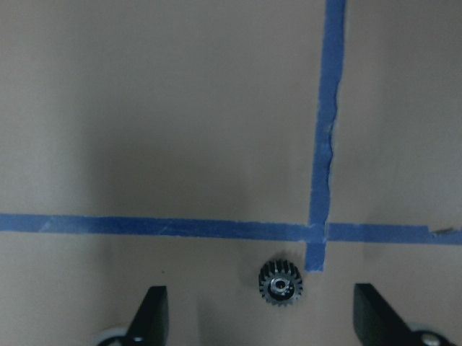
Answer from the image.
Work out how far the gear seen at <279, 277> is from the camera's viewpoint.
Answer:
About 17.0 cm
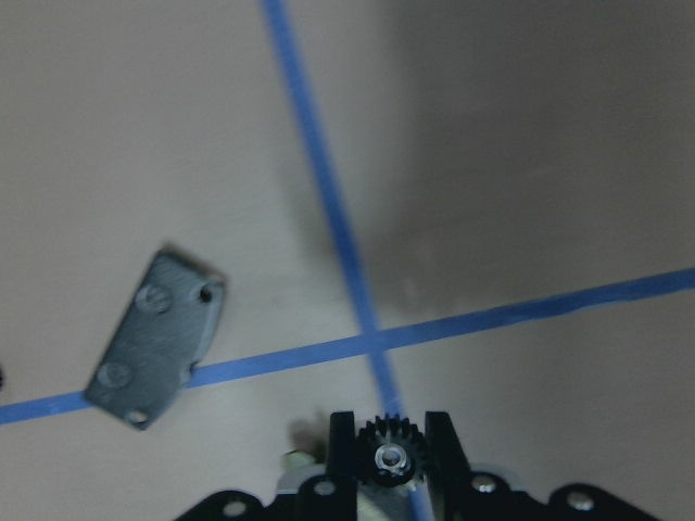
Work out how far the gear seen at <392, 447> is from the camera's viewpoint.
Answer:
About 14.2 cm
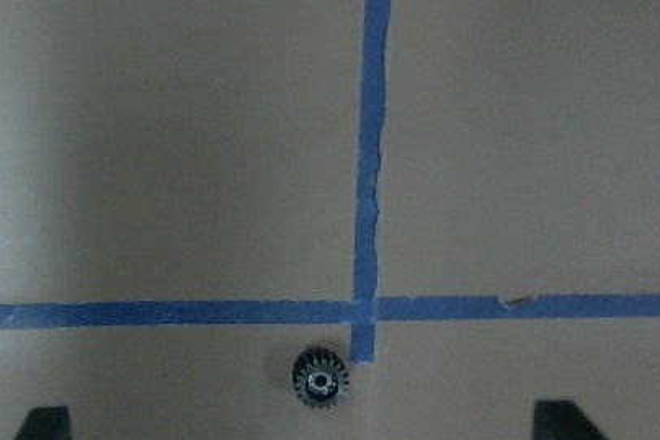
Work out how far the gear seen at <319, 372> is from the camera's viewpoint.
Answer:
About 29.8 cm
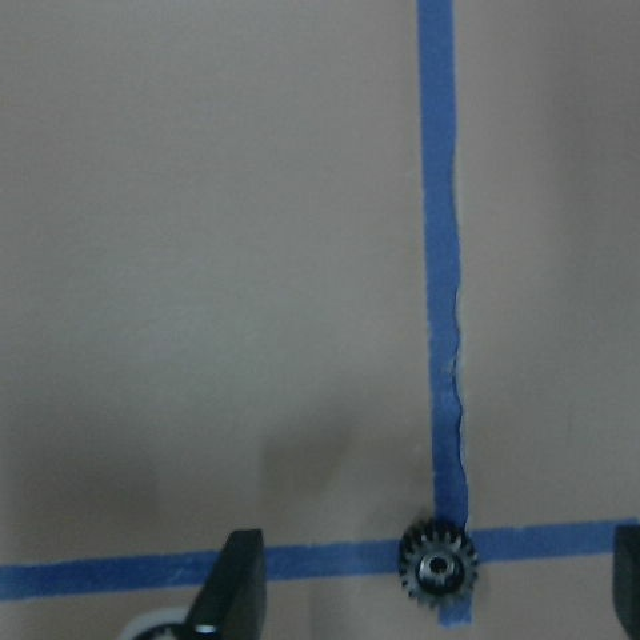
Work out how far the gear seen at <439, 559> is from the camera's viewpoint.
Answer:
About 17.4 cm
